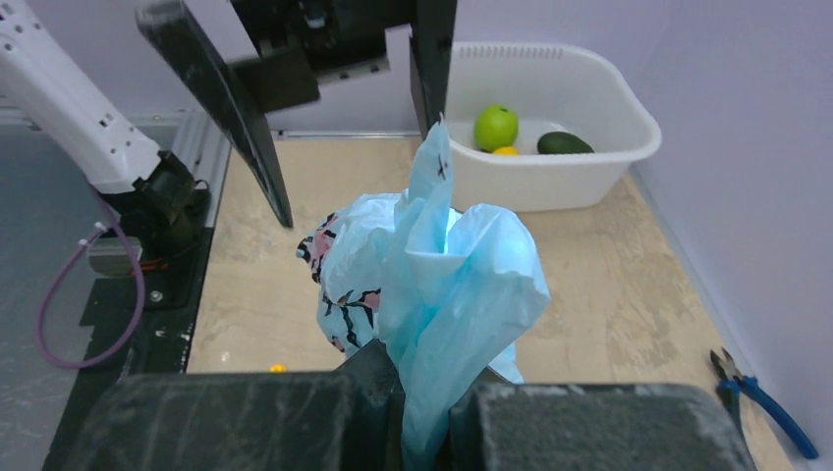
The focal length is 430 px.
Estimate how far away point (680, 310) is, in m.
0.61
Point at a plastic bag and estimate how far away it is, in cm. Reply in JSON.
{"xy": [429, 274], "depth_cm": 8.3}
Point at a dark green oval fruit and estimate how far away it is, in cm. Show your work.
Pixel: (556, 142)
Endpoints: (537, 142), (585, 142)
Span in pixels = 585 − 537 = 48 px
Physical span ≈ 8.0 cm
Depth = focal length × physical span ÷ span in pixels = 430 × 8.0 ÷ 48 = 71.7 cm
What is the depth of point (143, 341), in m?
0.50
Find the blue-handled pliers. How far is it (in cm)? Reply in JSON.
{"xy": [736, 383], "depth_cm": 53.9}
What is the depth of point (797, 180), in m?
0.52
